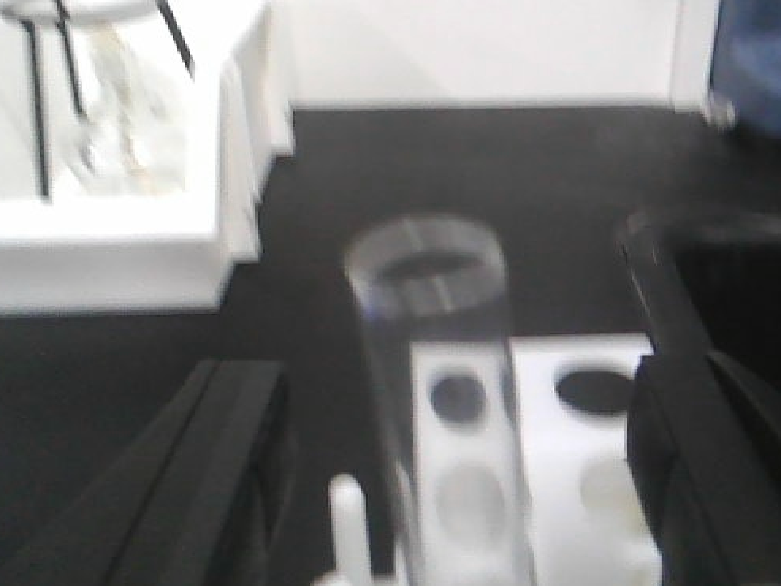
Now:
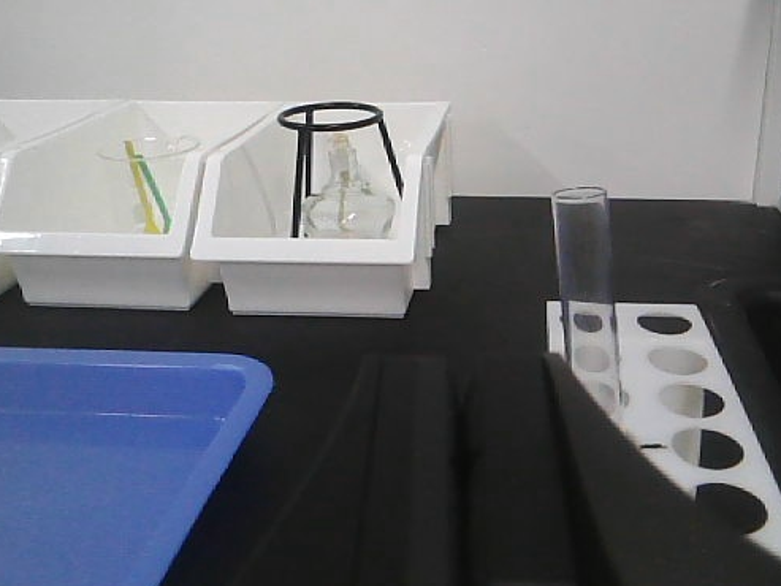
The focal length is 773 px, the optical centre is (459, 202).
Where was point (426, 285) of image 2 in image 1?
[253, 256]
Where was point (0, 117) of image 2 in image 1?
out of view
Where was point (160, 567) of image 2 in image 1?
out of view
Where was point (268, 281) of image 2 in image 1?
[1, 271]
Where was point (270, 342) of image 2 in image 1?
[7, 366]
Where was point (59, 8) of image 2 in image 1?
out of view
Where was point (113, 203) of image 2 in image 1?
out of view
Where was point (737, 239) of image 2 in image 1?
[657, 154]
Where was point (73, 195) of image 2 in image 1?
out of view
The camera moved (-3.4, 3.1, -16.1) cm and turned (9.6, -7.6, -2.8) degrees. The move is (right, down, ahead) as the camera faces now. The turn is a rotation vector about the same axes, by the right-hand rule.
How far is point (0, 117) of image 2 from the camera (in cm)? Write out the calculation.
Match in image 1: out of view, so can't triangulate
Depth by eye ≈ 77.1 cm
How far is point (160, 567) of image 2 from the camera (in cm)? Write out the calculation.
Match in image 1: out of view, so can't triangulate
Depth by eye ≈ 30.0 cm
